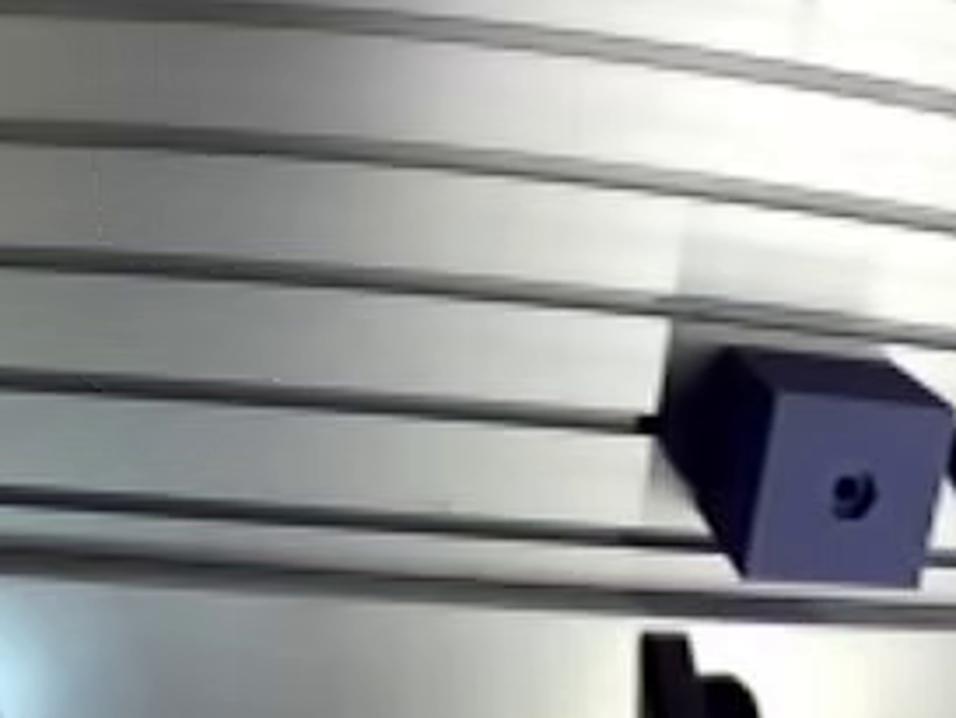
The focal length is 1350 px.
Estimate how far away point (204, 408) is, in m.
0.52
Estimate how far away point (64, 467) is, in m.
0.52
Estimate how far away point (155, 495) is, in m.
0.54
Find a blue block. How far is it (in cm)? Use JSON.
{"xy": [800, 432], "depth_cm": 48.6}
